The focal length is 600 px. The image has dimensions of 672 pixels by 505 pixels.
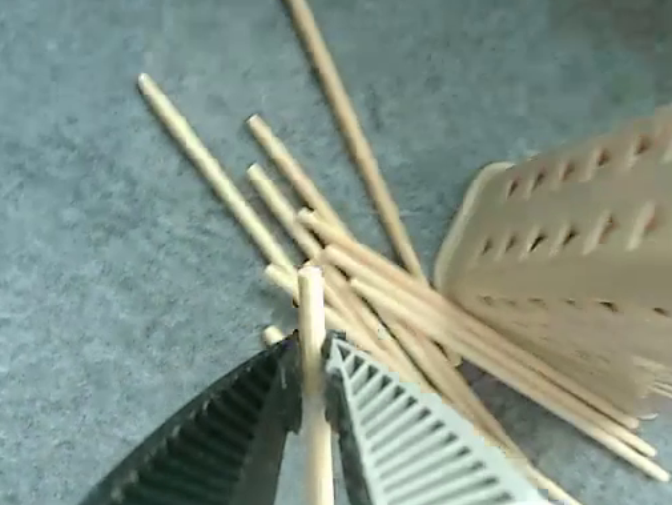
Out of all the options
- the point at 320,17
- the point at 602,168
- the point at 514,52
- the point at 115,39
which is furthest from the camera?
the point at 514,52

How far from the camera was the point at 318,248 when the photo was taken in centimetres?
23.3

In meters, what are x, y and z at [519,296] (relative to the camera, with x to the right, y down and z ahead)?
(0.061, 0.015, 0.200)

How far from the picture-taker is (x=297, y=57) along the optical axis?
0.24 metres

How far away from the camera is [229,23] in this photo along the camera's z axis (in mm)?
232

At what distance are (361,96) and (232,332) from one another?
0.11 m

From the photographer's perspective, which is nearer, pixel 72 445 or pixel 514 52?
pixel 72 445

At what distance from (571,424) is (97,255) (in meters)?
0.21

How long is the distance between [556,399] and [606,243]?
0.12 meters

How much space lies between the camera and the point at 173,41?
0.23 m

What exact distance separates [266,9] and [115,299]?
0.12 metres

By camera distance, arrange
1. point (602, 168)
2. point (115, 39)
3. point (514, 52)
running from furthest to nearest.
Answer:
point (514, 52), point (115, 39), point (602, 168)

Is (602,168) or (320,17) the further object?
(320,17)

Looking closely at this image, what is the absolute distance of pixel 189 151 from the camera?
0.22 metres

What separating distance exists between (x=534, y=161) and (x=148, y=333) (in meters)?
0.16

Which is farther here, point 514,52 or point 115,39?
point 514,52

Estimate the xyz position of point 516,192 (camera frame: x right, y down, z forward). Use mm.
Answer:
(69, -23, 229)

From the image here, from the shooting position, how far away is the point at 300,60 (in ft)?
0.79

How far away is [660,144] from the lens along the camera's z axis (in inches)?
6.66

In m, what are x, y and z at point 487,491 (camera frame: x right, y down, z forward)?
(0.021, 0.033, 0.084)

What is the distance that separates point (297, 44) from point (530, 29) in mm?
110

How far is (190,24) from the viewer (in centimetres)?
22.7

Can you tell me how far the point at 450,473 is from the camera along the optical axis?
88mm
